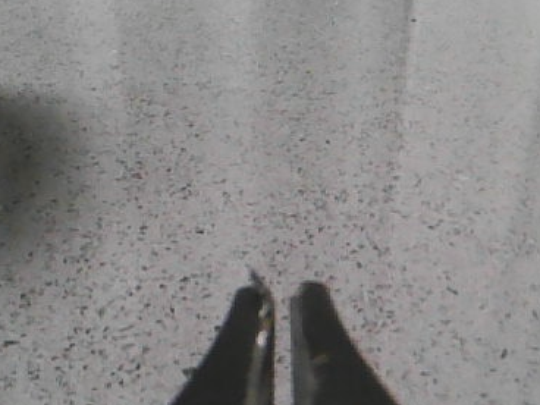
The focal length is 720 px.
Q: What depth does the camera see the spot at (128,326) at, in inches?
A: 8.6 inches
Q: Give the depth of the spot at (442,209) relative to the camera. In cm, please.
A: 27.3 centimeters
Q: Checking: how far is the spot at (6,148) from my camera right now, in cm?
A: 30.7 centimeters
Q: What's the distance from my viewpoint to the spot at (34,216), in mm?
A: 265 millimeters
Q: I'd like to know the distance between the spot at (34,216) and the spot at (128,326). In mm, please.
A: 72 millimeters
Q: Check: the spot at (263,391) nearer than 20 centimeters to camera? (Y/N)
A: Y
